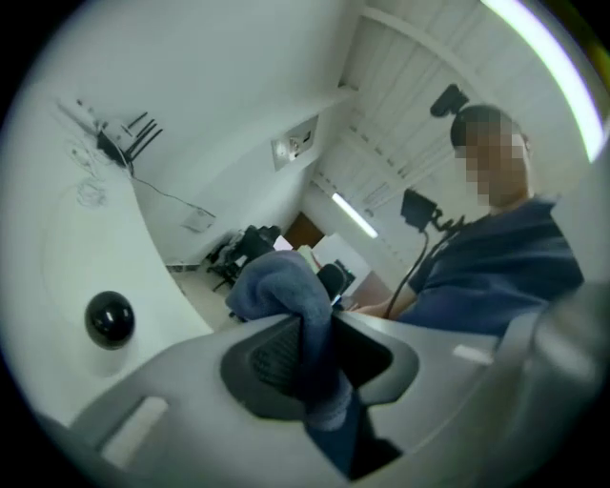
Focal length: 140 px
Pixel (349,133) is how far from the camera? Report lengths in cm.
roughly 177.8 cm
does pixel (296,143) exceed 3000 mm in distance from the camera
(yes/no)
no
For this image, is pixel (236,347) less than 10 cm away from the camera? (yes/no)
yes
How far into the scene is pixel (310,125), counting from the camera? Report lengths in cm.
roughly 118.7 cm
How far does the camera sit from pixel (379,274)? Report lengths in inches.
roughly 162.0 in
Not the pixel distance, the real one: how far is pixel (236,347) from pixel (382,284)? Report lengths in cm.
roughly 462.2 cm
